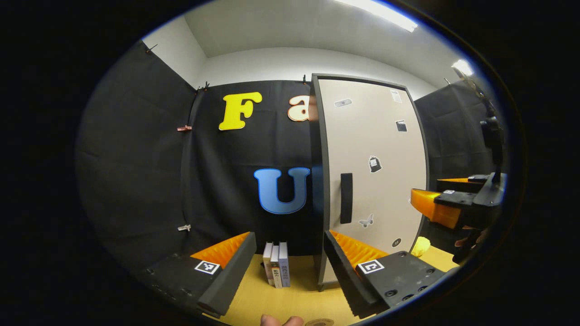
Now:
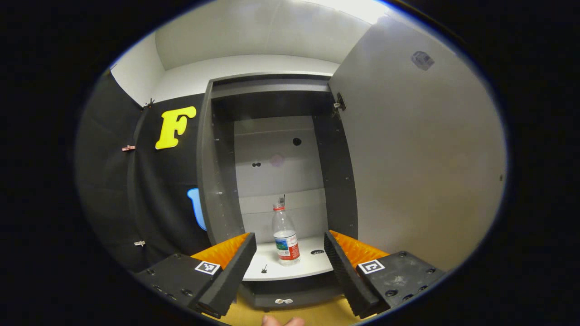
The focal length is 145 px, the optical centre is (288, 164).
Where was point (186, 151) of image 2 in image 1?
[255, 134]
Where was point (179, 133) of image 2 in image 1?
[246, 116]
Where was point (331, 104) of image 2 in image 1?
hidden
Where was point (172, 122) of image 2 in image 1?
[237, 106]
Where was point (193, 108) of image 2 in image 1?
[258, 94]
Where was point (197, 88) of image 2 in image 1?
[254, 75]
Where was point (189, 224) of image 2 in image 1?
[252, 207]
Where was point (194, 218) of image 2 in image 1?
[258, 201]
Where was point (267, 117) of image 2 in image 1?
hidden
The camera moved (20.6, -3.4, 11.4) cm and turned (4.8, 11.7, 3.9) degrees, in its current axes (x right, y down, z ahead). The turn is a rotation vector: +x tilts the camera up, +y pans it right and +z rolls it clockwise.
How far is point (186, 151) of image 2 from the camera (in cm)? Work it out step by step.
Match in image 1: (255, 134)
Lens distortion: too large to triangulate
Depth by eye ≈ 67.5 cm
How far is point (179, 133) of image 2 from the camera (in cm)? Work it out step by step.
Match in image 1: (246, 116)
Lens distortion: too large to triangulate
Depth by eye ≈ 68.7 cm
